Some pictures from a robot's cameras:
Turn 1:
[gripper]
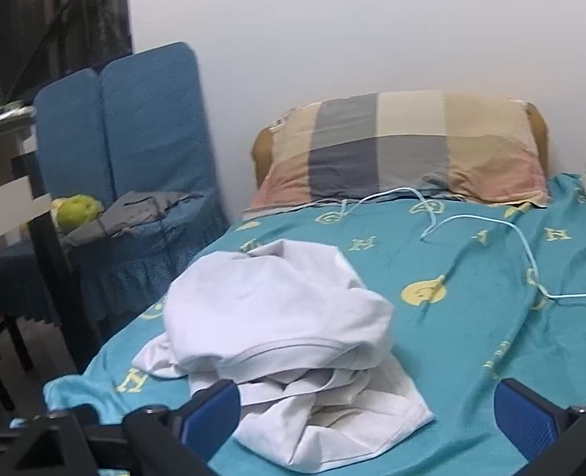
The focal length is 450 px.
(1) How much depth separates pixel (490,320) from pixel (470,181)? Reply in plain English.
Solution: I'd say 49.2 cm.
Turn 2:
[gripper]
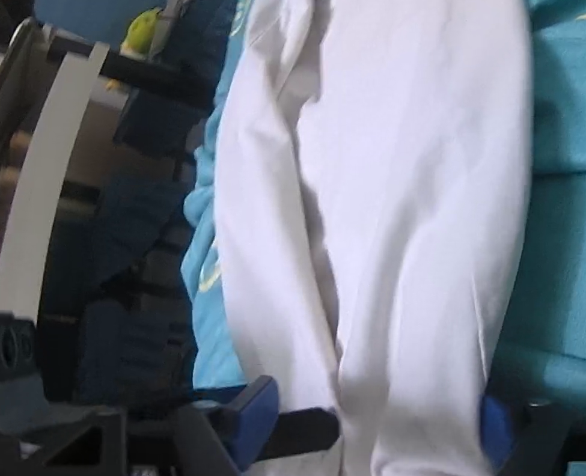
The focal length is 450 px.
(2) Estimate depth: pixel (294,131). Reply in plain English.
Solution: It's about 29.0 cm away.
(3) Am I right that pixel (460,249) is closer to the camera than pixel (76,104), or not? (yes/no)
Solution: yes
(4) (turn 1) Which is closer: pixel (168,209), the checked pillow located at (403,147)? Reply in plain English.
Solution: Going with the checked pillow located at (403,147).
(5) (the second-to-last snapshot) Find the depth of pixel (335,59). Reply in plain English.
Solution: Estimated at 129.7 cm.
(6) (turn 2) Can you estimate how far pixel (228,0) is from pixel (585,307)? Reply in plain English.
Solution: Around 113.3 cm, point to point.
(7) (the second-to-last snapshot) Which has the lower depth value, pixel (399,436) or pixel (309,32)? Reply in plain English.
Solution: Pixel (399,436), by the look of it.
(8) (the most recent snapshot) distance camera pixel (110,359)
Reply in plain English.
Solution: Around 115.7 cm.
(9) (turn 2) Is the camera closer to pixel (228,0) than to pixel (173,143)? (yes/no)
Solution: yes
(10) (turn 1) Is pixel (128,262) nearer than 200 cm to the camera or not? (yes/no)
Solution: yes
